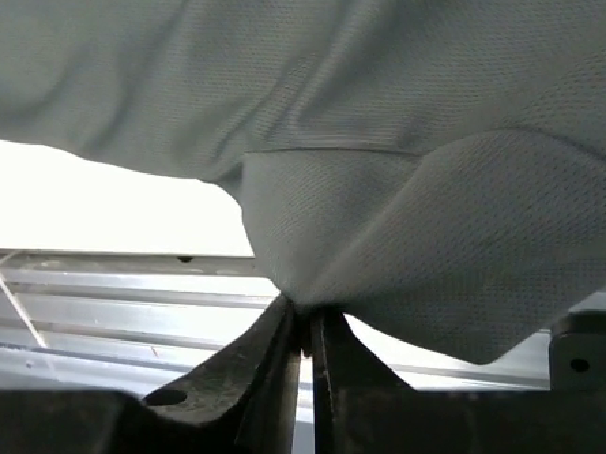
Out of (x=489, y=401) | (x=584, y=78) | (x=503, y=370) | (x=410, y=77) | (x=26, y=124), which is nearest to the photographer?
(x=489, y=401)

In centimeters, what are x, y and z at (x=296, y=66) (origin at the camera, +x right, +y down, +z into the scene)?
(-0.2, -5.0, 16.9)

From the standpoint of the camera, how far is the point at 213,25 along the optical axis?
172 millimetres

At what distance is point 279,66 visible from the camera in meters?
0.171

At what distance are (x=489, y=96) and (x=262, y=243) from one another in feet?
0.285

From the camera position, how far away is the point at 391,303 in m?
0.143

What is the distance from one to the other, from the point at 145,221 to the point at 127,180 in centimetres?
2.1

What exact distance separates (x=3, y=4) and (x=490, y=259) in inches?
7.91

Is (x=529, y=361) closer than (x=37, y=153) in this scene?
Yes

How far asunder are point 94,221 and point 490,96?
0.647ft

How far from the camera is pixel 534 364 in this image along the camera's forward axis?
0.651 ft

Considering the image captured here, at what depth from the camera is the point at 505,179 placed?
133mm

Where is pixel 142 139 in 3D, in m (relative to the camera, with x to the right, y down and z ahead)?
(-0.063, -0.034, 0.213)

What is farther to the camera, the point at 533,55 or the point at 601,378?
the point at 601,378

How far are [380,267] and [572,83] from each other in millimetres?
68

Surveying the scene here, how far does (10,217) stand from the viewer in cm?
29.6

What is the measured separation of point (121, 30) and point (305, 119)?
7.4cm

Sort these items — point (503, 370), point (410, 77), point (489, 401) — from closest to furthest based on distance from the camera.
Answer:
1. point (489, 401)
2. point (410, 77)
3. point (503, 370)

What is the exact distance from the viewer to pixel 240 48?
17.3 cm

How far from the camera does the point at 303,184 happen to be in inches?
6.81

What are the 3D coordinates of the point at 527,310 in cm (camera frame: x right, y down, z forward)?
(6.2, 2.3, 14.5)

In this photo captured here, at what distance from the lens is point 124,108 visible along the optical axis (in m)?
0.208
